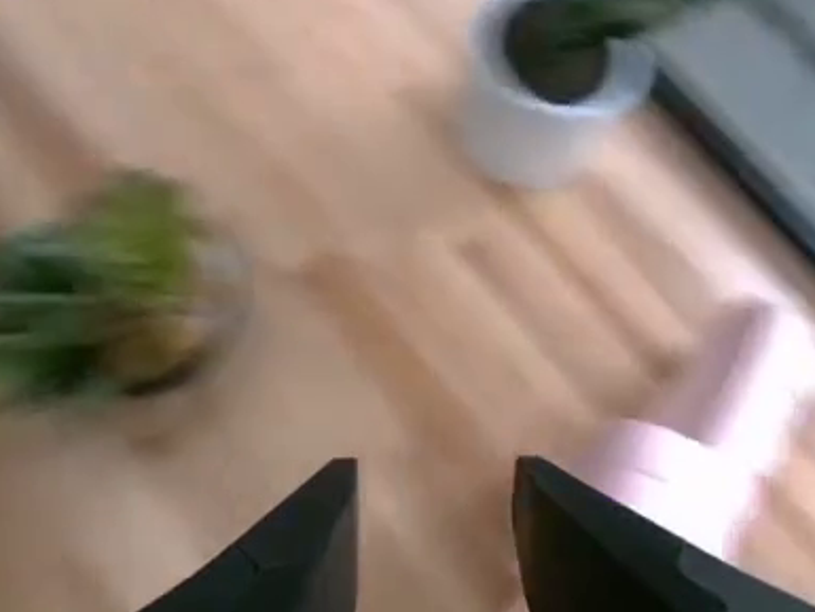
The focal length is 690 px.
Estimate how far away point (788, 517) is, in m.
0.396
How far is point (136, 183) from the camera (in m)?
0.328
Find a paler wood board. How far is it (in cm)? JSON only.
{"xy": [481, 314], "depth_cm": 41.6}
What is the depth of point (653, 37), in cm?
49.8
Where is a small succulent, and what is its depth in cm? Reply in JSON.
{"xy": [58, 314], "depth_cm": 27.8}
